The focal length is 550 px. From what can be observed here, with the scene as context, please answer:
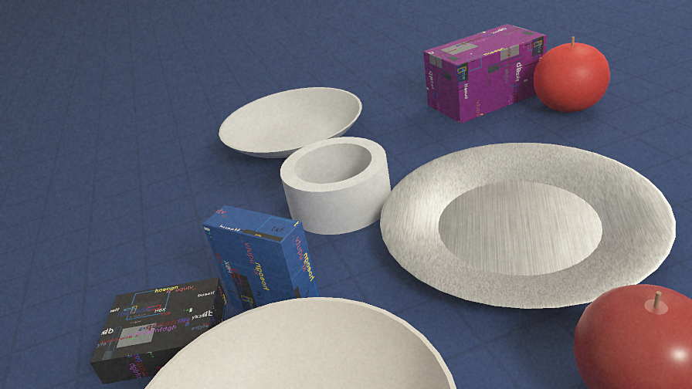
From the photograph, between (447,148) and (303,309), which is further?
(447,148)

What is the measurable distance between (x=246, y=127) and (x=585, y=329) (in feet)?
1.676

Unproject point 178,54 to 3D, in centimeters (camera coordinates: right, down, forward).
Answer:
(-33.5, -28.1, 110.7)

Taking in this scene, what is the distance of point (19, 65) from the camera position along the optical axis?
1240mm

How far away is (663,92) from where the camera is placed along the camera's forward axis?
0.647m

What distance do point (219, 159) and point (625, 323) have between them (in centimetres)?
50.9

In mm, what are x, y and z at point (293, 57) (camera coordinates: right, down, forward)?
(-93, -242, 975)

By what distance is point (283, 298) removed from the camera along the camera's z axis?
409 mm

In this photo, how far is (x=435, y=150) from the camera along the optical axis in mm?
618

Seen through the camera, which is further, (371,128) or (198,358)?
(371,128)

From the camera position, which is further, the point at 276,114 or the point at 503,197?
the point at 276,114

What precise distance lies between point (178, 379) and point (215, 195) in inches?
11.48

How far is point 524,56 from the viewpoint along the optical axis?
0.658m

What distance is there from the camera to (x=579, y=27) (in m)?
0.872

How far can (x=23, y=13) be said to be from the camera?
1802 millimetres

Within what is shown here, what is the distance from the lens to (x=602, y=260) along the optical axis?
420 millimetres

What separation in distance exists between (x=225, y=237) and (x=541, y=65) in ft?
1.364
